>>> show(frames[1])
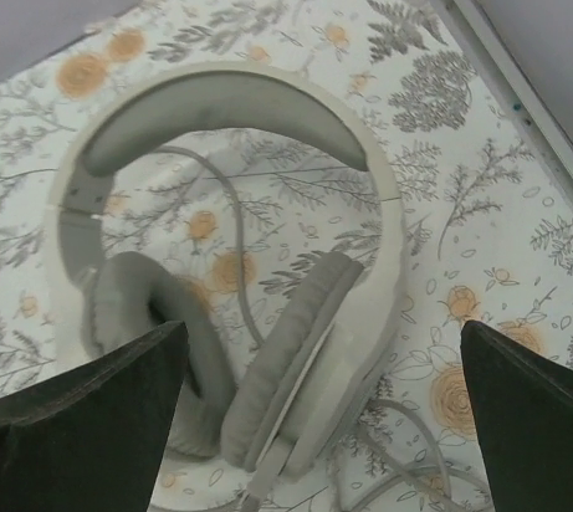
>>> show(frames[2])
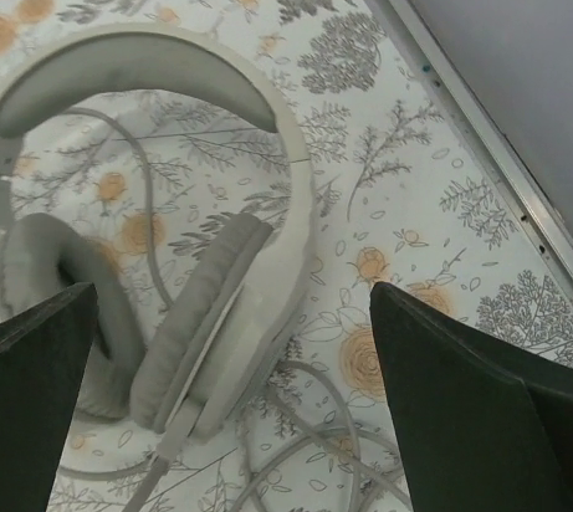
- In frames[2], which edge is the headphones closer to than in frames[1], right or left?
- left
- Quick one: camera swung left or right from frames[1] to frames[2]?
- right
